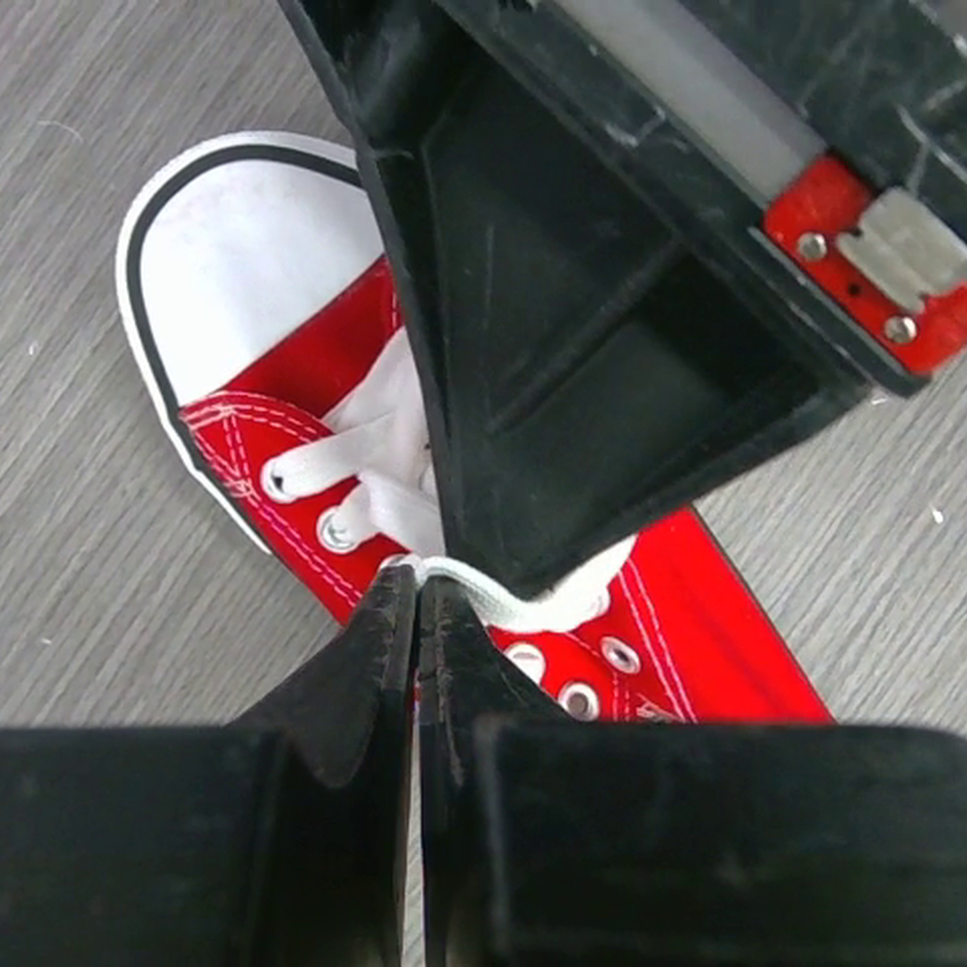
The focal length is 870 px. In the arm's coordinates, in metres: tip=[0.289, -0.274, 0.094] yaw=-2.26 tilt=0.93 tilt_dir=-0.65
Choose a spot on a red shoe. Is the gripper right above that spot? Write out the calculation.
Red shoe: at (260, 311)
Where the gripper would land: (432, 572)
Offset right in the image ≈ -0.034 m
Offset up in the image ≈ 0.057 m
Image right, in the arm's axes = (cos(yaw), sin(yaw)) = (cos(-2.26), sin(-2.26)) = (-0.636, -0.772)
Image up, in the arm's axes = (-sin(yaw), cos(yaw)) = (0.772, -0.636)
Move = offset right × image right + offset up × image up = -0.034 × (-0.636, -0.772) + 0.057 × (0.772, -0.636) = (0.066, -0.010) m
Goal = tip + move = (0.289, -0.274) + (0.066, -0.010) = (0.355, -0.284) m
Length of the move = √(0.066² + (-0.010)²) = 0.067 m
Lined up (within 0.02 m)? 0.067 ≥ 0.02, so no
